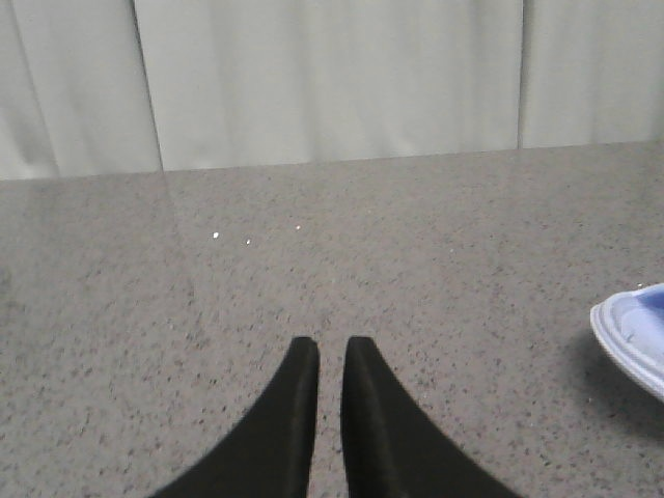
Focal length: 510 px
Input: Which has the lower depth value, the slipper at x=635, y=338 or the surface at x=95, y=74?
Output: the slipper at x=635, y=338
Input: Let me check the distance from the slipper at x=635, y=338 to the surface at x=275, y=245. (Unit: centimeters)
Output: 26.7 cm
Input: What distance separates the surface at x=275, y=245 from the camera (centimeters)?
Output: 42.3 cm
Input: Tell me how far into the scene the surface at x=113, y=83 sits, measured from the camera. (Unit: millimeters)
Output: 556 mm
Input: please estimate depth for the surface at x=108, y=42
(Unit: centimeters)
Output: 53.8 cm
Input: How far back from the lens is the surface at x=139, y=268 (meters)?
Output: 0.398 m
